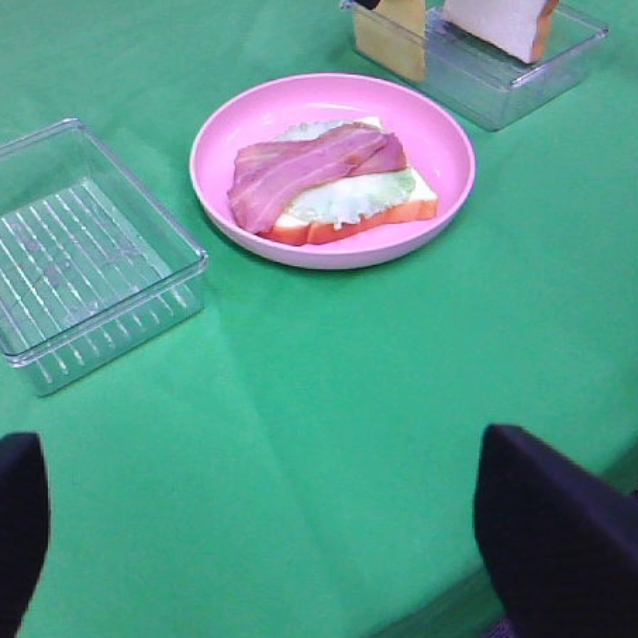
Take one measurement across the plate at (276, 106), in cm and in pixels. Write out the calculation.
Actual span ≈ 20.5 cm
Edges: (190, 171), (475, 171)
Span in pixels = 475 - 190 = 285 px
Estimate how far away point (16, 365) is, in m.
0.384
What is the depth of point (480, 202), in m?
0.522
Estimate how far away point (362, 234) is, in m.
0.492
